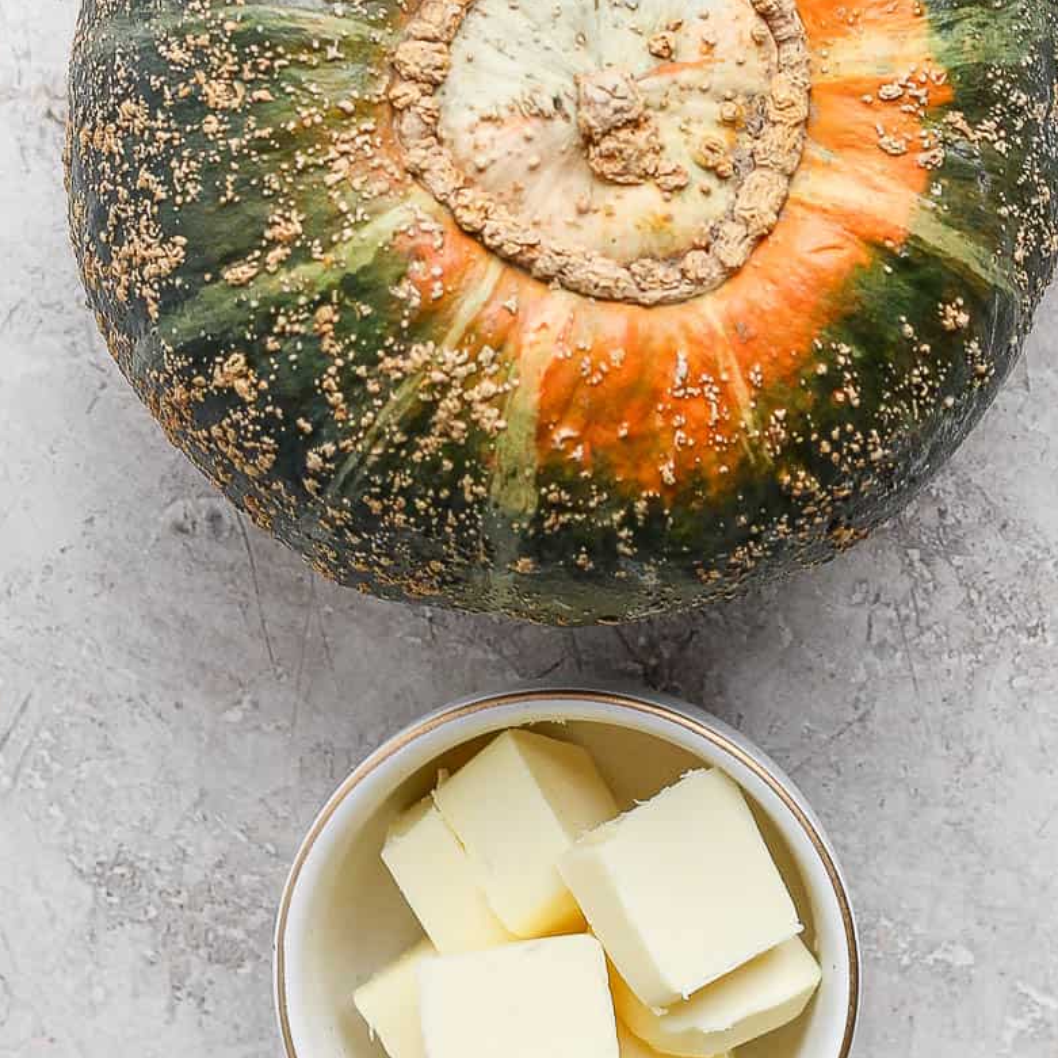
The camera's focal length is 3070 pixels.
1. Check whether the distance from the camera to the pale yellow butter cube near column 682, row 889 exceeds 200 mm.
yep
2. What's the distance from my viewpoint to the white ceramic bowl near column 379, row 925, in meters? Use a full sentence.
In this image, the depth of the white ceramic bowl near column 379, row 925 is roughly 0.550 m.
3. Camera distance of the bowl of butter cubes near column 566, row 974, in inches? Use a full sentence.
In this image, the depth of the bowl of butter cubes near column 566, row 974 is roughly 20.6 in.
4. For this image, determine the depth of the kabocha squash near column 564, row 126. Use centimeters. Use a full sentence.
The kabocha squash near column 564, row 126 sits 47.0 cm from the camera.
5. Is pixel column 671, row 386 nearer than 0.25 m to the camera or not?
nope
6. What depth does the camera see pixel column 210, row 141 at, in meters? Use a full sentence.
Pixel column 210, row 141 is at a depth of 0.477 m.
